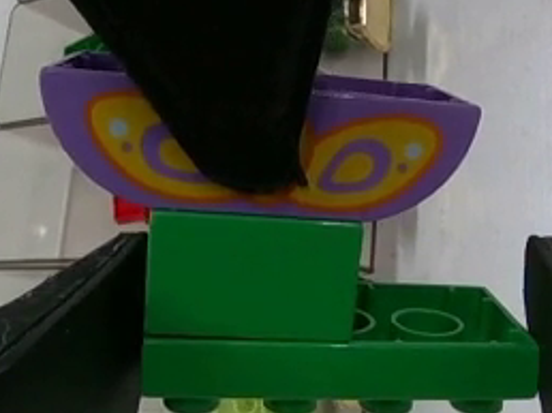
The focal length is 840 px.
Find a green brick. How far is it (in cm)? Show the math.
Pixel: (249, 279)
Endpoints: (149, 272), (356, 284)
Span in pixels = sqrt((356 - 149)**2 + (284 - 272)**2) = 207 px
Physical span ~ 3.1 cm
Distance = focal length * physical span / span in pixels = 840 * 3.1 / 207 = 12.6 cm
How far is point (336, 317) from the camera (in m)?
0.129
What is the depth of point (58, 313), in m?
0.105
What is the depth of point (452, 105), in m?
0.121
